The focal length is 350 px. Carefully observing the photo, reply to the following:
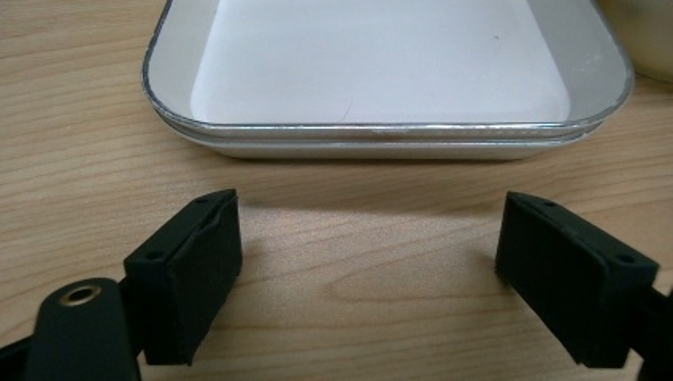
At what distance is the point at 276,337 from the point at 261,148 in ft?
0.18

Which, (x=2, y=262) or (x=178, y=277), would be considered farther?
(x=2, y=262)

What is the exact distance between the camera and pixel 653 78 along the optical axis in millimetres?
141

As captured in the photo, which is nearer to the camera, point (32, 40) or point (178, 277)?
point (178, 277)

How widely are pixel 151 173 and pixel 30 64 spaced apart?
84mm

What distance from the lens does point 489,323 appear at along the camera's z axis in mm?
95

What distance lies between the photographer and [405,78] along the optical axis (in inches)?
5.13

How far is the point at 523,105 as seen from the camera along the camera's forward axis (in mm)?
123

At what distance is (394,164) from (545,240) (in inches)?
2.29

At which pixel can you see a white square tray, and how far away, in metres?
[381,72], 0.132 metres

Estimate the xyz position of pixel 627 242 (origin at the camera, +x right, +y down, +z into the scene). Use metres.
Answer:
(0.090, 0.016, 0.106)

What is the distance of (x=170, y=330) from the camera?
2.57 inches

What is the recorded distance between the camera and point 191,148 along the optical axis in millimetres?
123

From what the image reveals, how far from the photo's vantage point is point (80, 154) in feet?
0.40

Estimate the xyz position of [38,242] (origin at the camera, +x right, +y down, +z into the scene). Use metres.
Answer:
(-0.092, 0.016, 0.105)

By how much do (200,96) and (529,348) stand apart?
5.19 inches

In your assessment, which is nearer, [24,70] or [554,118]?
[554,118]

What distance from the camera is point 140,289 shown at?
63 mm
